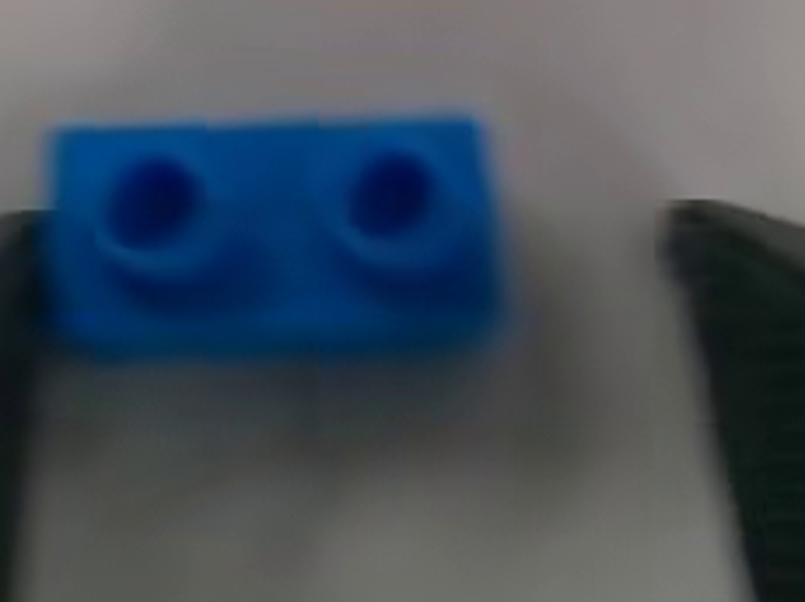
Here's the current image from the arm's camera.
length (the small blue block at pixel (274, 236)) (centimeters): 3.2
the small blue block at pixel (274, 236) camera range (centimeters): 9.9
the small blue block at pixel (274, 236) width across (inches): 0.7
